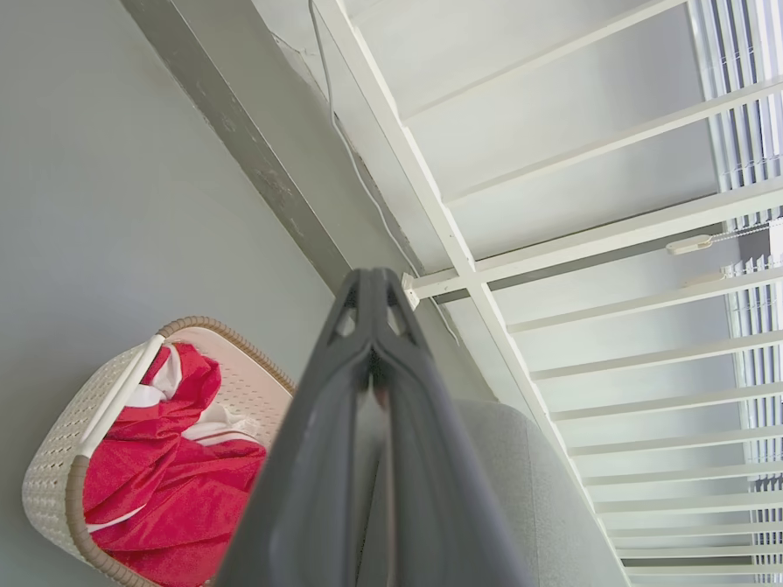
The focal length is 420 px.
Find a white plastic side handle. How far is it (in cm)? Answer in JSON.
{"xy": [128, 382], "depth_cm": 33.6}
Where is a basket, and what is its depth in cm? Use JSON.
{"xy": [255, 391], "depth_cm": 51.7}
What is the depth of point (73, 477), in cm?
28.6
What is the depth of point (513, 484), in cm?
63.6
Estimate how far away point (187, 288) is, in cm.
58.8
